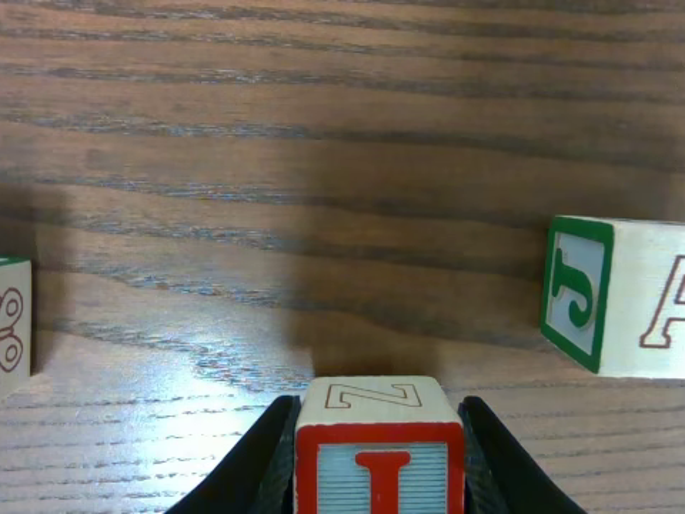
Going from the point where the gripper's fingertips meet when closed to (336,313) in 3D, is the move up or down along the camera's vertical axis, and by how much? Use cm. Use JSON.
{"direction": "up", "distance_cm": 2.0}

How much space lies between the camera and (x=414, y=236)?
0.364 feet

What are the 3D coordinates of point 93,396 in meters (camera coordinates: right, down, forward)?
(-0.061, 0.034, 0.118)

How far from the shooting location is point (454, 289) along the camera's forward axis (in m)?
0.112

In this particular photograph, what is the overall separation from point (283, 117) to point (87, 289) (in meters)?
0.062

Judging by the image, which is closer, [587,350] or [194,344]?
[587,350]

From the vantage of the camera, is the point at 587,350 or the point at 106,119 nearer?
the point at 587,350

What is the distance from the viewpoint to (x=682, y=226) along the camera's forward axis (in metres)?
0.081

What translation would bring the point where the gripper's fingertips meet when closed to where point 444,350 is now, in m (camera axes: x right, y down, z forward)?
(0.019, -0.010, 0.019)

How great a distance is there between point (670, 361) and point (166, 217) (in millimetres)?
111

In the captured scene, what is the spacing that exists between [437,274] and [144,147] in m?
0.075

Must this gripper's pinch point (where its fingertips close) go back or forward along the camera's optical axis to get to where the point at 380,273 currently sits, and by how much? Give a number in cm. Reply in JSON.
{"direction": "forward", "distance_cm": 1.7}

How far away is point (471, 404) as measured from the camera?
3.40 inches

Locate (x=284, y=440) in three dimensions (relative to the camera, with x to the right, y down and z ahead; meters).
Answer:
(-0.010, 0.031, 0.078)

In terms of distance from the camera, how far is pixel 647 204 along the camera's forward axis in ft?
0.356

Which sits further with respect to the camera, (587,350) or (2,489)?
(2,489)

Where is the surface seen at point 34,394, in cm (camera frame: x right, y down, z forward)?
(-7.5, 3.4, 11.8)

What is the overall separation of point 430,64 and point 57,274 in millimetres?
101

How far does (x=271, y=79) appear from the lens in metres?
0.108

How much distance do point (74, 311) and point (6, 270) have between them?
17mm

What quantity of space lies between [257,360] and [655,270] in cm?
8.9

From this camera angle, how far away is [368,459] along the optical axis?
82 millimetres

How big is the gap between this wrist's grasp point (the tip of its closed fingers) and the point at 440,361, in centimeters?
2.8

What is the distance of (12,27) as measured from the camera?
0.108 m

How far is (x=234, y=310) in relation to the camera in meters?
0.114
